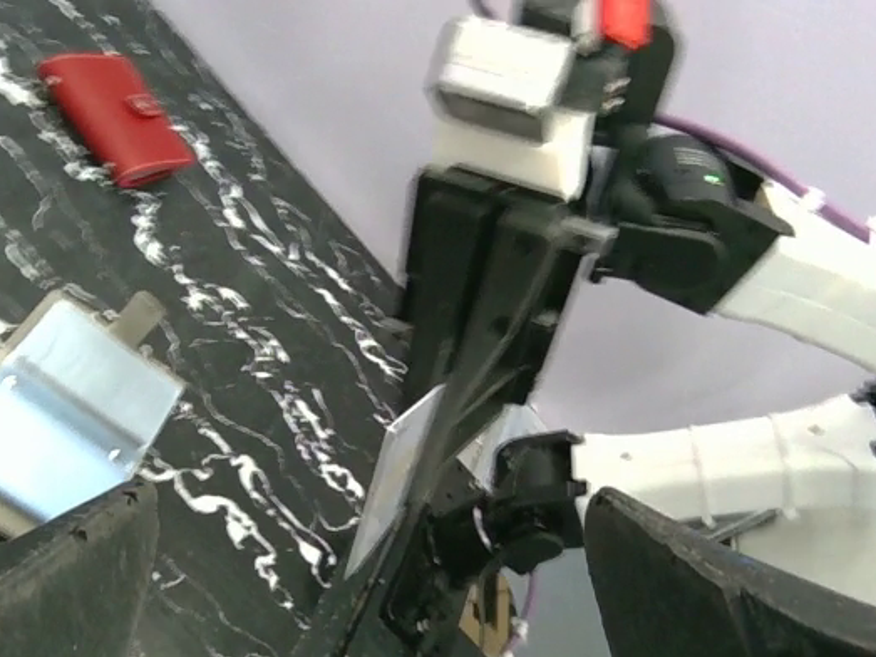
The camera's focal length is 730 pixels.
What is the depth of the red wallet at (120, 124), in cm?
52.4
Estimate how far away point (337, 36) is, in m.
0.680
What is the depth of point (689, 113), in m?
0.623
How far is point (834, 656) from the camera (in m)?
0.068
